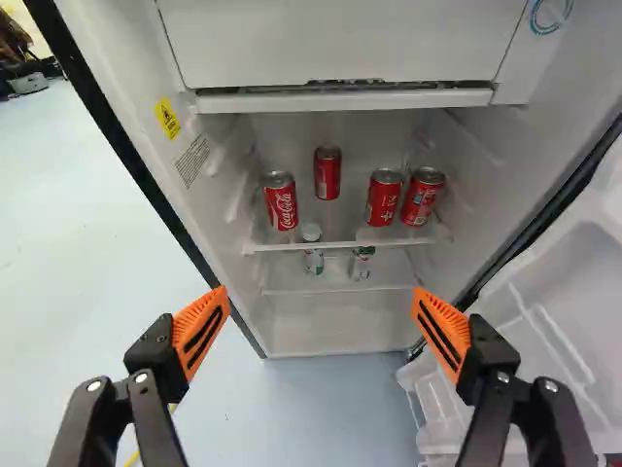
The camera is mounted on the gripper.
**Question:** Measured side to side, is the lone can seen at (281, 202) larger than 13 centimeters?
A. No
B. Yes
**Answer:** A. No

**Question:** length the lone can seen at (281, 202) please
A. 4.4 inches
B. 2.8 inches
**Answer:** A. 4.4 inches

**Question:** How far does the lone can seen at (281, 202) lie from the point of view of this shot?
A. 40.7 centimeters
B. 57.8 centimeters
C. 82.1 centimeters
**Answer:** A. 40.7 centimeters

